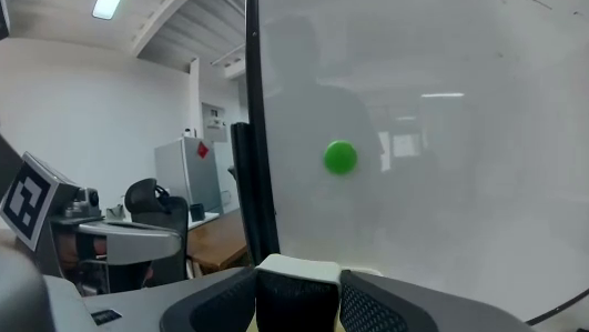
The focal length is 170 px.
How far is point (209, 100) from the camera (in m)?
2.800
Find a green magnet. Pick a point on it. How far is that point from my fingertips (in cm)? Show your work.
Where the fingertips would meet: at (288, 263), depth ≈ 10.7 cm
Green magnet: at (339, 159), depth ≈ 17.0 cm
Ahead = object depth − fingertip depth = 17.0 − 10.7 = 6.3 cm
Right of the fingertips ≈ 5.0 cm
Down from the fingertips ≈ -7.9 cm
Total distance = √(ahead² + right² + down²) = √(6.3² + 5.0² + (-7.9)²) = 11.3 cm
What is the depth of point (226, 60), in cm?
282.9
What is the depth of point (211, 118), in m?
2.860
